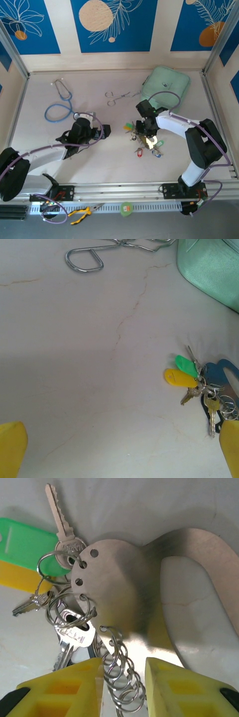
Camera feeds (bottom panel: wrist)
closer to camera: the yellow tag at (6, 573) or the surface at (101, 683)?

surface at (101, 683)

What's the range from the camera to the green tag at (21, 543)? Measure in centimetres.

10.3

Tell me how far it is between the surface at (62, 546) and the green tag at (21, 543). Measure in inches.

0.8

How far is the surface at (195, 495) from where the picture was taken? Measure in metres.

0.086

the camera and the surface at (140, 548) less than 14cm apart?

yes

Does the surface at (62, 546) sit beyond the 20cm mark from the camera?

no

